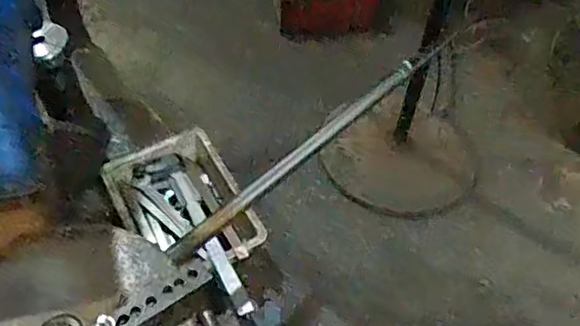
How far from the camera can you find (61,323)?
16.19 inches

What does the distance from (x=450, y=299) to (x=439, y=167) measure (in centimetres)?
35.9

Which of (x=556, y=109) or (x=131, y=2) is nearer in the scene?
(x=556, y=109)

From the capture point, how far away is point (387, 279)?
155.5cm

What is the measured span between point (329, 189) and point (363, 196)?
0.100 m

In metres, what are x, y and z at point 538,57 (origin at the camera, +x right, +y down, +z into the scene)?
(0.875, -0.371, 2.007)

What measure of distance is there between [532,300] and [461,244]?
21.1cm

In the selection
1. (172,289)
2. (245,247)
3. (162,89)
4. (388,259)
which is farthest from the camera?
(162,89)

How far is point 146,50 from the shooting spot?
2020mm

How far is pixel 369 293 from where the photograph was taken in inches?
61.74

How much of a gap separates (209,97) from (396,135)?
0.785 m

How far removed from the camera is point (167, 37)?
2.057 m

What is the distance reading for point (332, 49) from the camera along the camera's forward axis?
2.118 meters

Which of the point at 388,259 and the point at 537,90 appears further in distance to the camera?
the point at 537,90

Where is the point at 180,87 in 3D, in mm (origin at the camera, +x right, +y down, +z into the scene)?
(-393, -271, 2046)

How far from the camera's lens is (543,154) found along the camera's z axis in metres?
1.720

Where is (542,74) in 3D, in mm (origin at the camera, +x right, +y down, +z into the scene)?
(849, -297, 1922)

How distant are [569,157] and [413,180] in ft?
1.618

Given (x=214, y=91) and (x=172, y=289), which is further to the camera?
(x=214, y=91)

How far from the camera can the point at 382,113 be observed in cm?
163.8

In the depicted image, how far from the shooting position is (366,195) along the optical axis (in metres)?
1.632

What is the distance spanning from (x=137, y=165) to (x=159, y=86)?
1395mm

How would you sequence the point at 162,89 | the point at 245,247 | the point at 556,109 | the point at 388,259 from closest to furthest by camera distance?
the point at 245,247 → the point at 388,259 → the point at 556,109 → the point at 162,89
